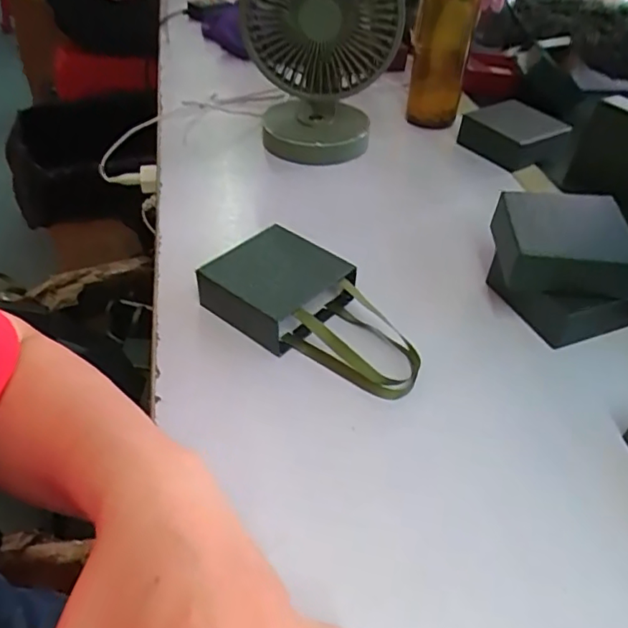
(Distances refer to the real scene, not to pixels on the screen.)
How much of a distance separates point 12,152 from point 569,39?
108.4cm

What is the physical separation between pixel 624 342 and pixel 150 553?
396 millimetres

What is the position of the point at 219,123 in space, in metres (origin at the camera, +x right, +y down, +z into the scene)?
(-0.112, -0.224, 0.664)

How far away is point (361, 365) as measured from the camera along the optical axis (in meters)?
0.393

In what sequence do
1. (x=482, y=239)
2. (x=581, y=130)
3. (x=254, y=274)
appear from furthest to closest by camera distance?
(x=581, y=130) > (x=482, y=239) > (x=254, y=274)

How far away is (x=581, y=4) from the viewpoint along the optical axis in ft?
2.628

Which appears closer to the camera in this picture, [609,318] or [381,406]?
[609,318]

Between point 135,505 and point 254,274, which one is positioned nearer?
point 135,505

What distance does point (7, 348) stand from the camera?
0.320 m

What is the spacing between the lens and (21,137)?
1.210 meters

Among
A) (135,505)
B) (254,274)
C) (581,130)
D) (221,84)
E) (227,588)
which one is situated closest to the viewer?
(227,588)

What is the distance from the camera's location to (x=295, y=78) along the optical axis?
2.092 ft

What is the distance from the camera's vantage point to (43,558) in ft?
1.870

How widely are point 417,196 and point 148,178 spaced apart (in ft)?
0.985

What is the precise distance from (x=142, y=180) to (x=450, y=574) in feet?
1.686

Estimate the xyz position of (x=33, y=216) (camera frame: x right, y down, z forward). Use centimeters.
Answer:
(-59.0, -20.4, 118.7)

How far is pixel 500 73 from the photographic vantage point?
823 mm

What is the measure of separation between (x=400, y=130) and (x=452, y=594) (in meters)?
0.529

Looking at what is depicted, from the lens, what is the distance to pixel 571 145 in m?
0.670

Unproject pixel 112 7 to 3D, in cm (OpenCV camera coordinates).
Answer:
(-43.8, -66.8, 123.1)

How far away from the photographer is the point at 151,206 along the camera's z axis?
0.610 metres

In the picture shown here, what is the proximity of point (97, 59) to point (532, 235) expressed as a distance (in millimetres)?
1204

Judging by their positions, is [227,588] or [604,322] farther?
[604,322]
